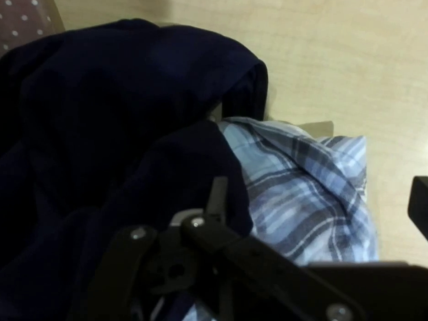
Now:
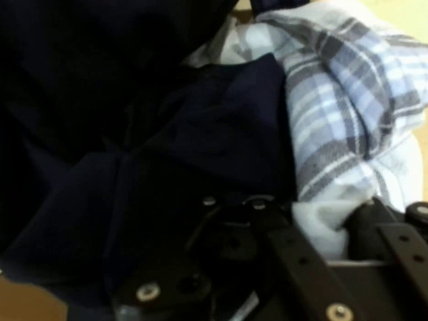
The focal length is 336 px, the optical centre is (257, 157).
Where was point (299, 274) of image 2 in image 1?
on the gripper
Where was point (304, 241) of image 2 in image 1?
on the gripper
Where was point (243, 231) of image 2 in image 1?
on the gripper
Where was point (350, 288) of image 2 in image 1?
on the gripper
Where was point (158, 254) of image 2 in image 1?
on the gripper
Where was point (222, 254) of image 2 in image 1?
on the gripper
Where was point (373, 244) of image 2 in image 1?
on the gripper
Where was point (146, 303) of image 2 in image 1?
on the gripper
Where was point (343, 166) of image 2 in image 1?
moved
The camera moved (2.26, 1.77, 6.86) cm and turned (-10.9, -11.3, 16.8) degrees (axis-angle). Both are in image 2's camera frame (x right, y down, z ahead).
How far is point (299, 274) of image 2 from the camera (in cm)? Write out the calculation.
Match in image 1: it moves with the camera, so can't triangulate
Estimated depth ~ 8.2 cm
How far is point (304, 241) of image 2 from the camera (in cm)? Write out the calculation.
Match in image 1: it moves with the camera, so can't triangulate
Estimated depth ~ 9.7 cm
